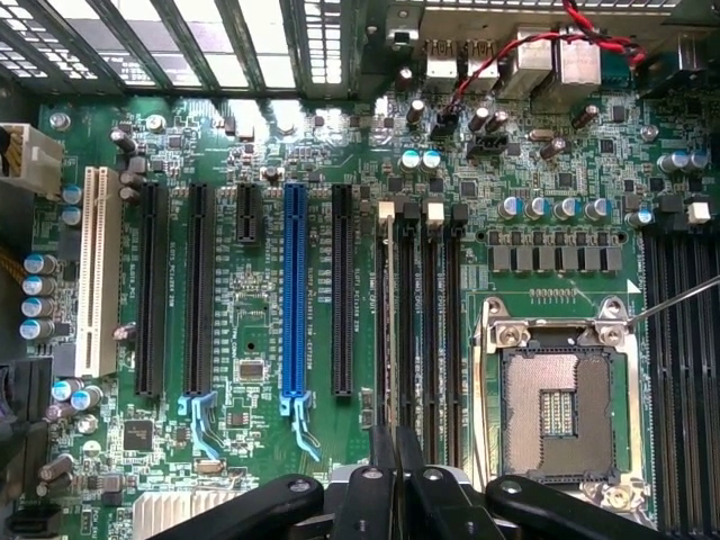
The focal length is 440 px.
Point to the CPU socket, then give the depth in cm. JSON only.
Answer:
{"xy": [560, 405], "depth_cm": 19.6}

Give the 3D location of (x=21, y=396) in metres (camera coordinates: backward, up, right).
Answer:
(-0.171, -0.047, -0.132)

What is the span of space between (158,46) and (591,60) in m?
0.17

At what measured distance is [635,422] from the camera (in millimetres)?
197

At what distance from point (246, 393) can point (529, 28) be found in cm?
19.4

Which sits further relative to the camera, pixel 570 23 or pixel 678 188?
pixel 678 188

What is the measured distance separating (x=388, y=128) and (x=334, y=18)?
0.06 metres

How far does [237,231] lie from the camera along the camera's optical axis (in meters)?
0.19

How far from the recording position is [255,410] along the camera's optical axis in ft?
0.63

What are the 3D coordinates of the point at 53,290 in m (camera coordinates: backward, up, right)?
(-0.190, -0.007, -0.132)

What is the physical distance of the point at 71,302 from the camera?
0.625 feet

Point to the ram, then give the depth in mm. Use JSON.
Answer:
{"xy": [388, 315], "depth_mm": 195}

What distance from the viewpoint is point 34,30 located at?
0.15m

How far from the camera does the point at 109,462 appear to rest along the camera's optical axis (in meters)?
0.19

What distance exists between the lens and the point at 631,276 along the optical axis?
0.20 m

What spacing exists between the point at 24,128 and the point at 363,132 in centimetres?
13.8

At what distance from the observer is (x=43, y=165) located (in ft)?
0.59
